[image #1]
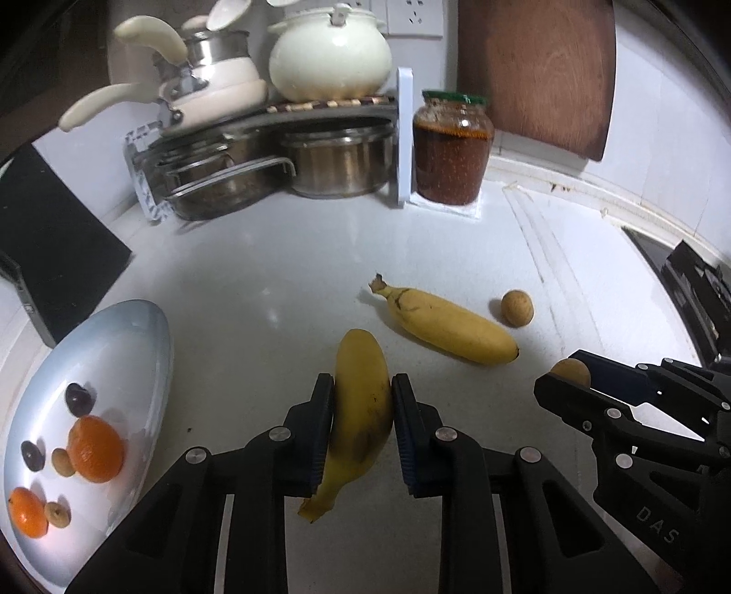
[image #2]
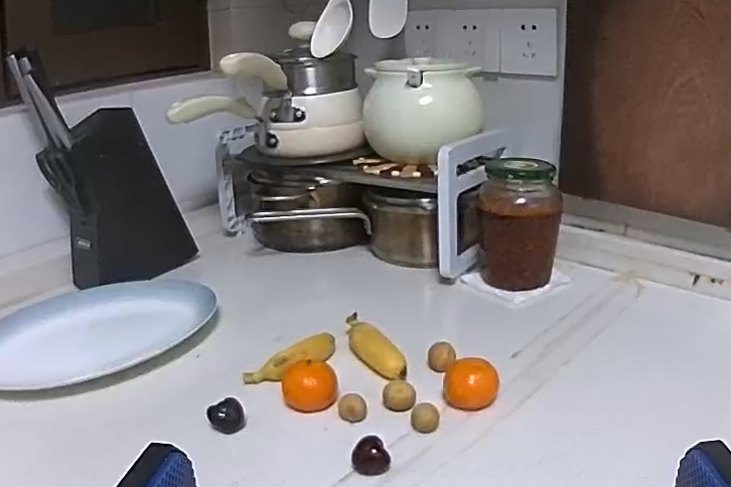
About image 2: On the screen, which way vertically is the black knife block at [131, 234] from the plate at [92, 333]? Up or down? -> up
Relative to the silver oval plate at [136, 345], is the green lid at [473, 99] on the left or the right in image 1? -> right
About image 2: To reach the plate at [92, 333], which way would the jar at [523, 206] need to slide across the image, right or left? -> left
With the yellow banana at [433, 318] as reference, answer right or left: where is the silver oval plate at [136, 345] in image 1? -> left
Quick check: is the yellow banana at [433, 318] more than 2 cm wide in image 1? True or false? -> True.
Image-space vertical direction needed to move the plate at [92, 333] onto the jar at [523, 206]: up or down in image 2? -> up
